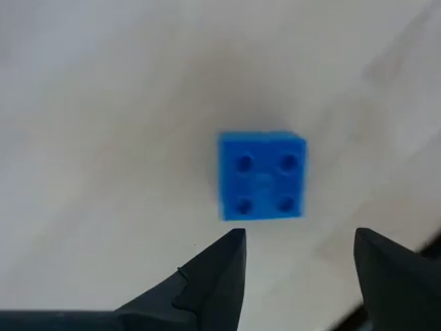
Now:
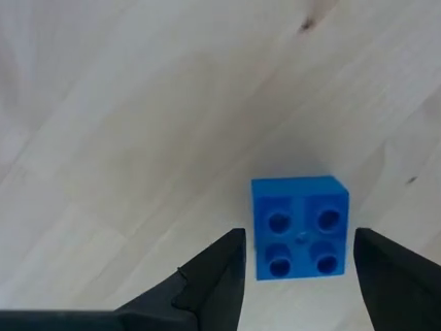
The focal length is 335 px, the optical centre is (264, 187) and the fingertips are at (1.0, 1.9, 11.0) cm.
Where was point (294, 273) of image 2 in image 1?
[257, 213]
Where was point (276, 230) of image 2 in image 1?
[241, 174]
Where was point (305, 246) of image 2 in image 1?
[267, 189]
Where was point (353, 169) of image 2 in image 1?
[307, 124]
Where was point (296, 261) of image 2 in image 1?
[259, 202]
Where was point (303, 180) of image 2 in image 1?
[265, 134]
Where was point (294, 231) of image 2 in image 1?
[257, 177]
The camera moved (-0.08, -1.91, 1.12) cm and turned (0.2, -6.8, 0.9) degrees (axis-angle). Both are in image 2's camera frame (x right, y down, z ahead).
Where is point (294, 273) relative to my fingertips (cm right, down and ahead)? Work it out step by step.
Same point in image 1: (257, 213)
Lens distortion: small
Corrected for the turn = (257, 213) rotated by (-0.2, 6.8, -0.9) degrees = (297, 214)
Shift in y = 214 - 273 = -59 px
Pixels from centre = 214 - 187 = 27 px
Depth = (focal length × move down - pixels from centre × move ahead) / shift = (335 × (-1.91) - 27 × 1.12) / (-59) = (-639.85 - 30.24) / (-59) = -670.09 / (-59) = 11.4 cm
Right of the camera = (x - centre x) × depth / focal length = (294 - 264) × 11.4 / 335 = 1.0 cm
Down from the camera = (y - centre y) × depth / focal length = (273 - 187) × 11.4 / 335 = 2.9 cm
Offset = (right, down, depth) - fingertips = (1.0, 2.9, 11.4) - (1.0, 1.9, 11.0) = (0.0, 1.0, 0.4) cm
If I closed now, would that point be between the fingertips? maybe
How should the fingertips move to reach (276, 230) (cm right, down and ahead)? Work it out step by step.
Same point in image 1: (241, 174)
Lens distortion: small
Corrected for the turn = (241, 174) rotated by (-0.2, 6.8, -0.9) degrees = (281, 175)
Shift in y = 175 - 230 = -55 px
Pixels from centre = 175 - 187 = -12 px
Depth = (focal length × move down - pixels from centre × move ahead) / shift = (335 × (-1.91) - (-12) × 1.12) / (-55) = (-639.85 - (-13.44)) / (-55) = -626.41 / (-55) = 11.4 cm
Right of the camera = (x - centre x) × depth / focal length = (276 - 264) × 11.4 / 335 = 0.4 cm
Down from the camera = (y - centre y) × depth / focal length = (230 - 187) × 11.4 / 335 = 1.5 cm
Offset = (right, down, depth) - fingertips = (0.4, 1.5, 11.4) - (1.0, 1.9, 11.0) = (-0.6, -0.4, 0.4) cm
If I closed now, would that point be between the fingertips? maybe
